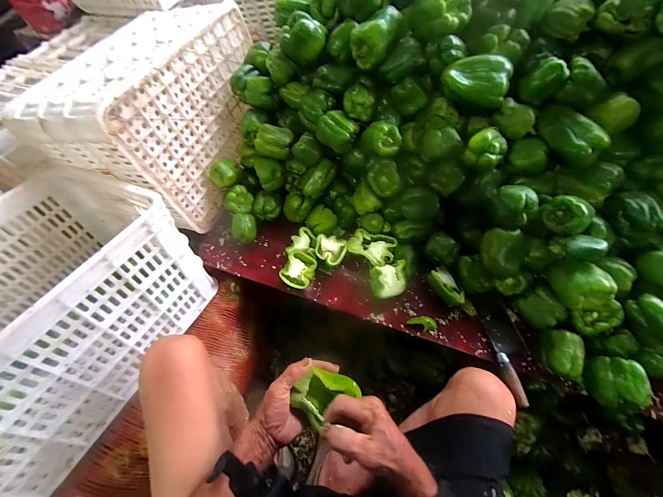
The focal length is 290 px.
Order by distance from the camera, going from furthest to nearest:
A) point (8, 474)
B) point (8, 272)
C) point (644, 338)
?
point (8, 272) > point (644, 338) > point (8, 474)

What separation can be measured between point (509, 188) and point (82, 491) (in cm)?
94.5

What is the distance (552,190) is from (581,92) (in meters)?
0.178

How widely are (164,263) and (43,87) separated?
47.0 centimetres

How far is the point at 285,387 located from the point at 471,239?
0.512 meters

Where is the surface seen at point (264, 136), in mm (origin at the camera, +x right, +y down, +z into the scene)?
(-151, -252, 653)

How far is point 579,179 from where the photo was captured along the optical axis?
0.570m

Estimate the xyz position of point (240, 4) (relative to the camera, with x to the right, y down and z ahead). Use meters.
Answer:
(-0.271, -0.726, 0.861)

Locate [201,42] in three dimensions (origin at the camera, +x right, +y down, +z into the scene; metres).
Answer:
(-0.290, -0.460, 0.646)

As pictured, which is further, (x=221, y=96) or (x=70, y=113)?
(x=221, y=96)

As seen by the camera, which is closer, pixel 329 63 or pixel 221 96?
pixel 329 63

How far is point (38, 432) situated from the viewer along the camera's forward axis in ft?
1.449

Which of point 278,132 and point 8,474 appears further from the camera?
point 278,132

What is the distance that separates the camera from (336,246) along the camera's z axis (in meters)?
0.662

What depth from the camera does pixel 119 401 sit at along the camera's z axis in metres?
0.557

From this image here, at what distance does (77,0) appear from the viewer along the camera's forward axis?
936 mm

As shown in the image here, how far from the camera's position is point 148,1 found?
82.6 centimetres

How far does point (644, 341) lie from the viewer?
20.17 inches

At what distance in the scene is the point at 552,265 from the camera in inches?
21.95

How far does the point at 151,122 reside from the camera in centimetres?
55.9

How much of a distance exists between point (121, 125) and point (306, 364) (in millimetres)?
511

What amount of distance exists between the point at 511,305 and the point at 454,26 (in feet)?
1.839

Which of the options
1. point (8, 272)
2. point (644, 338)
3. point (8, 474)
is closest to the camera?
point (8, 474)
